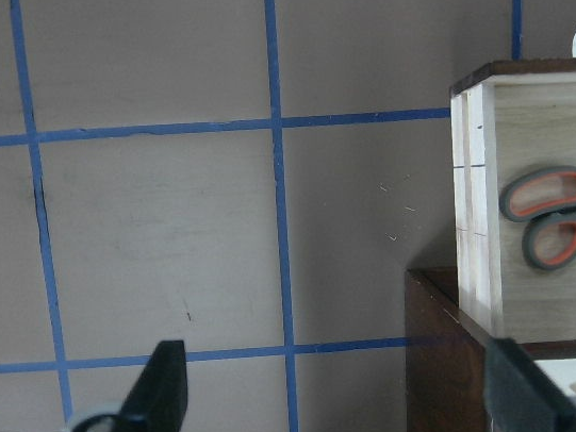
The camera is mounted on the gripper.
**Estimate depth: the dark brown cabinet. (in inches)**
16 in

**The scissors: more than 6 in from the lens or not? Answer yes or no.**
yes

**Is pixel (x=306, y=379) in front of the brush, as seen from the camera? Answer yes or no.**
The camera can't see the brush from here.

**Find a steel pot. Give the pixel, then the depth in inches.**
No steel pot in view, so I can't say.

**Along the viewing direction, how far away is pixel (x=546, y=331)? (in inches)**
16 in

